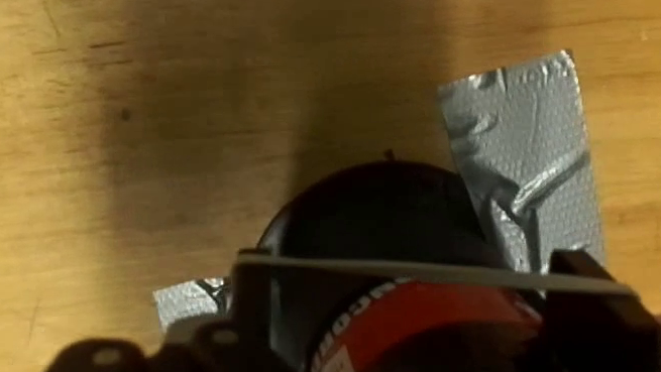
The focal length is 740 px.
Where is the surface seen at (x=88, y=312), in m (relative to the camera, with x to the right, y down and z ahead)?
(-0.087, 0.046, 0.261)

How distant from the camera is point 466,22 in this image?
0.25m

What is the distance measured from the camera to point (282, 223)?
0.26m

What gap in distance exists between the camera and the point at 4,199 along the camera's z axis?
24.7 centimetres

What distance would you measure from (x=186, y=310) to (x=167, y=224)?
0.109 ft

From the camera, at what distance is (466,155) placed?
0.26 m

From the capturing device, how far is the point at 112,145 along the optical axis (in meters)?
0.25

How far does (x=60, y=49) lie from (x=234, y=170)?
2.77 inches

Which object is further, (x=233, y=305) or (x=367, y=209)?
(x=367, y=209)

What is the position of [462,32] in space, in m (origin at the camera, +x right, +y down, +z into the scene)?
(0.044, -0.051, 0.252)

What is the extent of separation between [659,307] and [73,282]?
21.8 cm

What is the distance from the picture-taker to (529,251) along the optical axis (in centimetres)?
27.4

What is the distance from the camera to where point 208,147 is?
0.25 metres

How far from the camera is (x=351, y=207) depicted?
25.1cm

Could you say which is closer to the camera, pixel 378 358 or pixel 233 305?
pixel 233 305

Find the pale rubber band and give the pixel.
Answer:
[433,272]

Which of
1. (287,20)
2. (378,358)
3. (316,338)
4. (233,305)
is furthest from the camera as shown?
(287,20)

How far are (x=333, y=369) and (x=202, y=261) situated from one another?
94 mm
